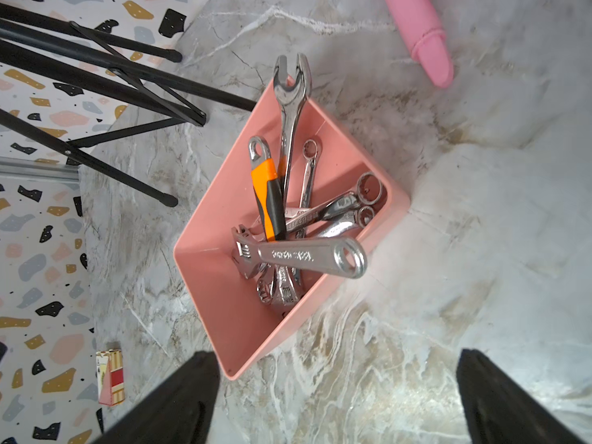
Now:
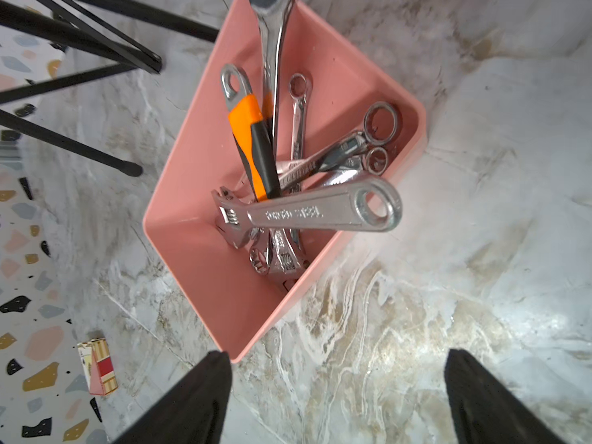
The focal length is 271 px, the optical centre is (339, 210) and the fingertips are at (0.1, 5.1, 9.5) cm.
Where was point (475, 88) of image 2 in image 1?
[449, 165]
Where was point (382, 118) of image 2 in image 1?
[371, 183]
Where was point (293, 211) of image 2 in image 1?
[292, 253]
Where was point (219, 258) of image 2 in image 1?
[231, 285]
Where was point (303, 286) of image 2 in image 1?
[297, 317]
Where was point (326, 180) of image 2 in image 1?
[326, 227]
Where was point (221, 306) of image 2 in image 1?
[227, 329]
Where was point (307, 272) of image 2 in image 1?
[298, 305]
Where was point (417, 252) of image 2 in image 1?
[398, 298]
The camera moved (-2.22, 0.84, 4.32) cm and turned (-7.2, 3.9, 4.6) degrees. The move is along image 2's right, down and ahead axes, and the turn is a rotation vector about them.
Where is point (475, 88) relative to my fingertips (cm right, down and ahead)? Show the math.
Same point in image 1: (449, 165)
Lens distortion: small
With the camera's turn undone = (449, 165) rotated by (7.2, -3.9, -4.6) degrees = (426, 123)
Shift in x = 426 - 475 = -49 px
Pixels from centre = 426 - 339 = 87 px
Depth = (focal length * move right - pixels from centre * move ahead) / shift = (271 * (-2.22) - 87 * 4.32) / (-49) = (-601.62 - 375.84) / (-49) = -977.46 / (-49) = 19.9 cm
Right of the camera: about 10.0 cm
Down from the camera: about -8.4 cm
From the fingertips = (right, down, depth) - fingertips = (10.0, -8.4, 19.9) - (0.1, 5.1, 9.5) = (9.9, -13.5, 10.4) cm
Between the fingers? no
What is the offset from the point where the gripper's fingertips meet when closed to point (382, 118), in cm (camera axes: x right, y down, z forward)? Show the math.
Same point in image 1: (371, 183)
Lens distortion: small
With the camera's turn undone = (371, 183) rotated by (7.2, -3.9, -4.6) degrees = (349, 146)
Shift in x = 349 - 382 = -33 px
Pixels from centre = 349 - 339 = 10 px
Depth = (focal length * move right - pixels from centre * move ahead) / shift = (271 * (-2.22) - 10 * 4.32) / (-33) = (-601.62 - 43.2) / (-33) = -644.82 / (-33) = 19.5 cm
Right of the camera: about 3.1 cm
Down from the camera: about -6.2 cm
From the fingertips = (right, down, depth) - fingertips = (3.1, -6.2, 19.5) - (0.1, 5.1, 9.5) = (3.0, -11.3, 10.0) cm
Between the fingers? no
